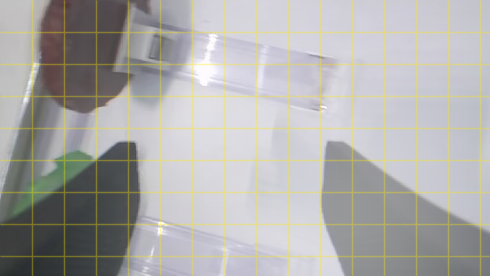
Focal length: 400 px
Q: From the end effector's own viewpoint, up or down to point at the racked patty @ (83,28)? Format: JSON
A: {"result": "up"}
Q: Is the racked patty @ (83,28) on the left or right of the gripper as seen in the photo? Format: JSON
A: {"result": "left"}
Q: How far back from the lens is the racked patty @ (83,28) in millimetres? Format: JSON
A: {"result_mm": 191}
